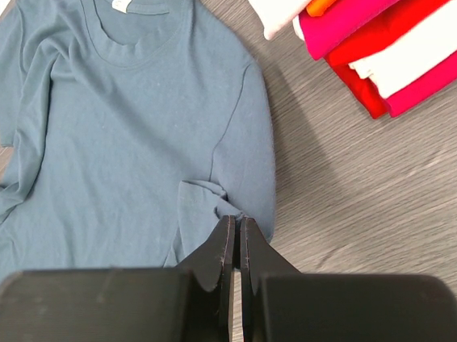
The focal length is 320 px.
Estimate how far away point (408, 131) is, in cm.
22.4
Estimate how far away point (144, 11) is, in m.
0.355
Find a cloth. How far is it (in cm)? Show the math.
Pixel: (442, 32)
Opposite edges: (420, 22), (443, 59)
Apparent size = sqrt((443 - 420)^2 + (59 - 22)^2) = 44 px
Actual size: about 2.4 cm
Depth = focal length * actual size / apparent size = 320 * 2.4 / 44 = 17.5 cm
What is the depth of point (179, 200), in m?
0.313
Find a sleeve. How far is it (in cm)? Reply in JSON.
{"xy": [240, 187], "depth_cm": 29.1}
